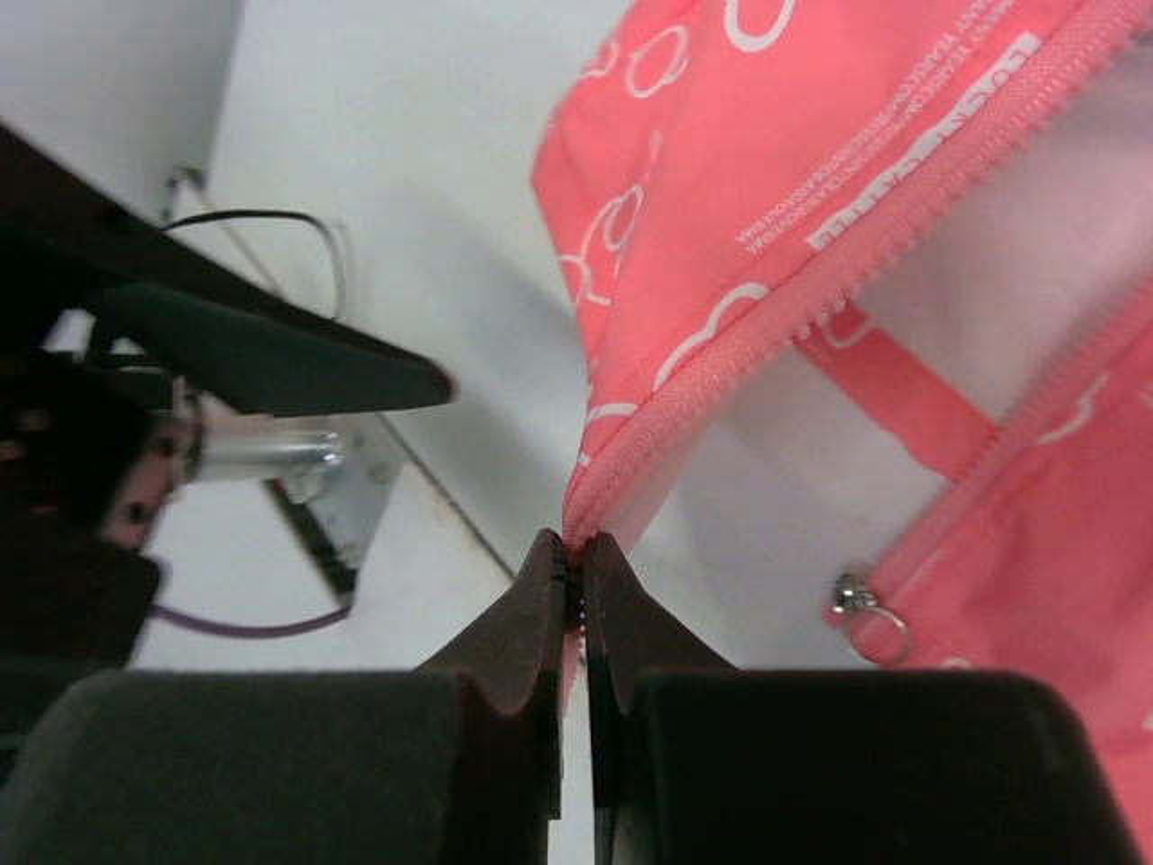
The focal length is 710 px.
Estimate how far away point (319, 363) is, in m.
0.18
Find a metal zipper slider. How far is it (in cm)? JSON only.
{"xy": [854, 602], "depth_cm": 23.2}
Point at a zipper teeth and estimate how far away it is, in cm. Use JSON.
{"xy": [726, 368], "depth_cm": 13.4}
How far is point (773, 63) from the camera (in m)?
0.17
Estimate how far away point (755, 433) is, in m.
0.26
